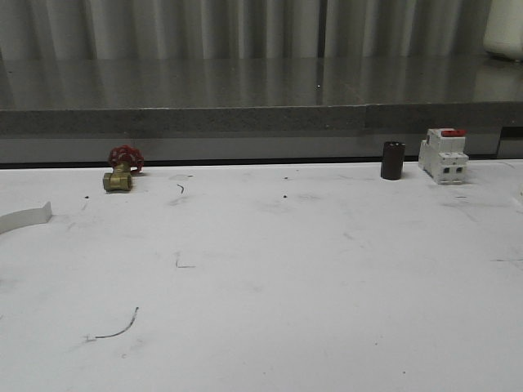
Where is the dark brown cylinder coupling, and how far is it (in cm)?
(392, 162), 57.8 cm
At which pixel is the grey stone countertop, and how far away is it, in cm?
(40, 97), 128.2 cm
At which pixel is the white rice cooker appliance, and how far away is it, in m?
(503, 34), 1.013 m
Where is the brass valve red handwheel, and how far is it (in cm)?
(127, 162), 60.2 cm
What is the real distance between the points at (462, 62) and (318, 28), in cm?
49.1
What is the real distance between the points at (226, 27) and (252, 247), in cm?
100.1
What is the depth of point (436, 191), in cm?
55.9
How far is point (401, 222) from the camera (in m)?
0.482
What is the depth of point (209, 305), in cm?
35.3
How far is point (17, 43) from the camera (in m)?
1.209
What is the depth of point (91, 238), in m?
0.460
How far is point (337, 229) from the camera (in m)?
0.467
